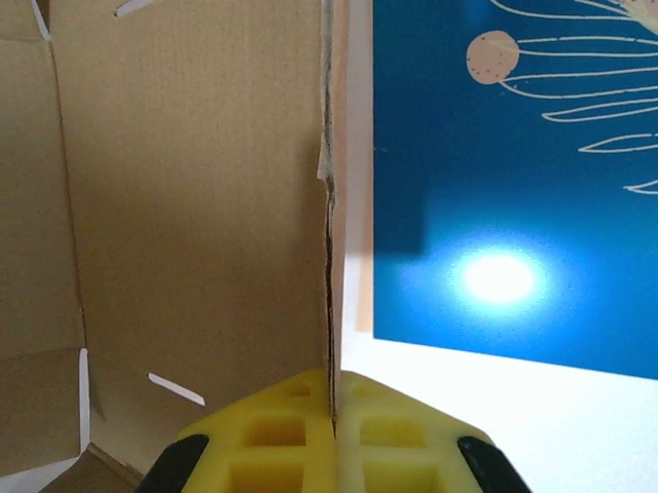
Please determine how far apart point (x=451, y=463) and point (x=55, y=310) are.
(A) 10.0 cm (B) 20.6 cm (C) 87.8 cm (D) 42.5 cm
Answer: B
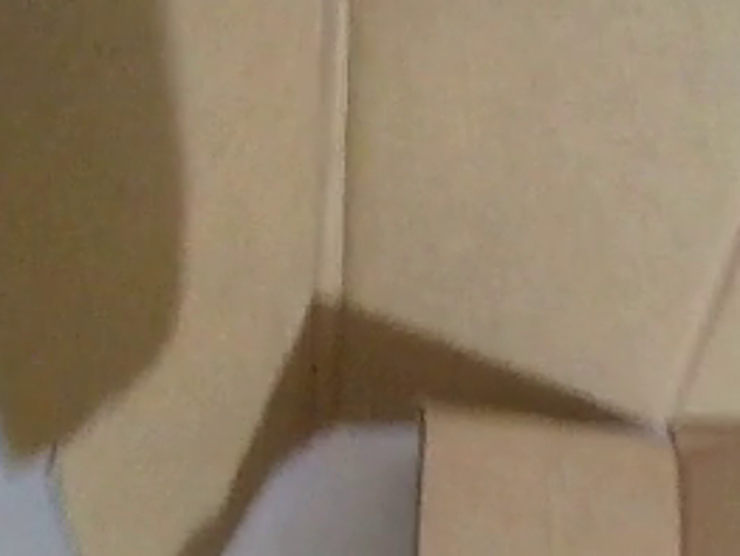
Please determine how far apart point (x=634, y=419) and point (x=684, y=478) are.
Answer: 1.2 cm
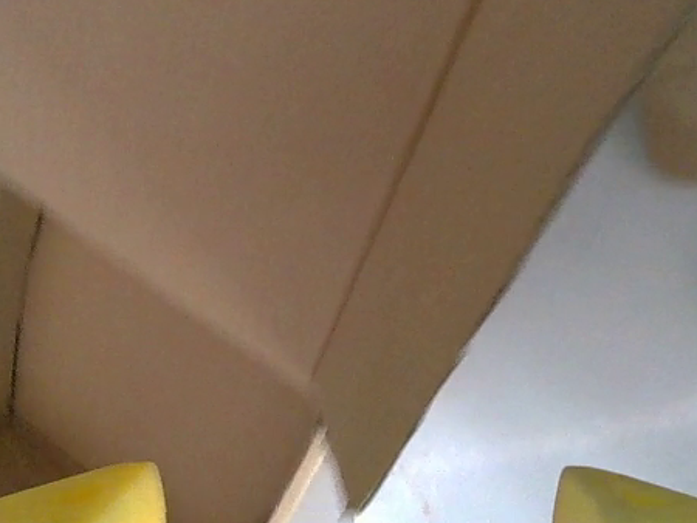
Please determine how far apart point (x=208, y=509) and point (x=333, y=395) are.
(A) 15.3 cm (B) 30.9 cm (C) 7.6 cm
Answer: A
